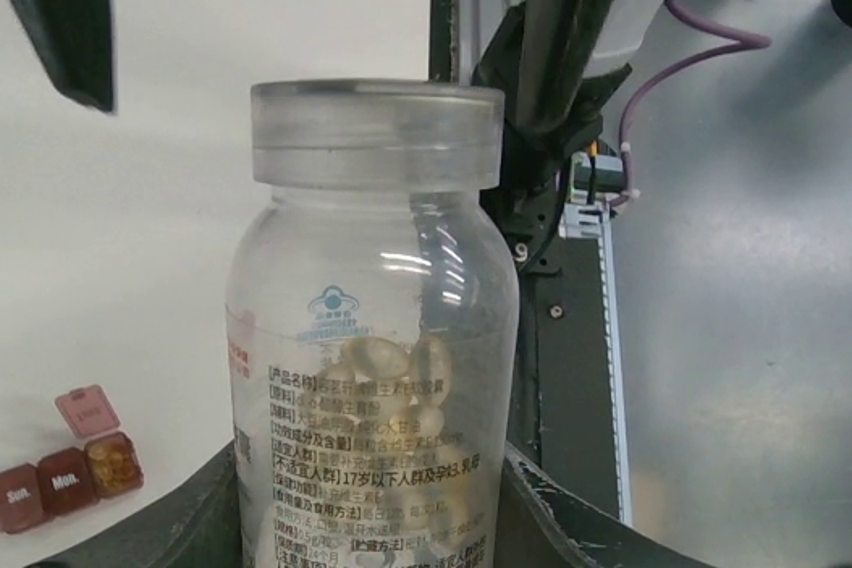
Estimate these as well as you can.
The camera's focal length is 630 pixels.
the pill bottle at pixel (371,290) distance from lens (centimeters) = 9
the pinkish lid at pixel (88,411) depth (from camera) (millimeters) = 392
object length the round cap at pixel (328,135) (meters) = 0.04
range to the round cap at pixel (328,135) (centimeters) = 9
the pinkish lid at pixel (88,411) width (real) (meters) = 0.03
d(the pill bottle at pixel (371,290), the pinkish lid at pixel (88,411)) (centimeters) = 35
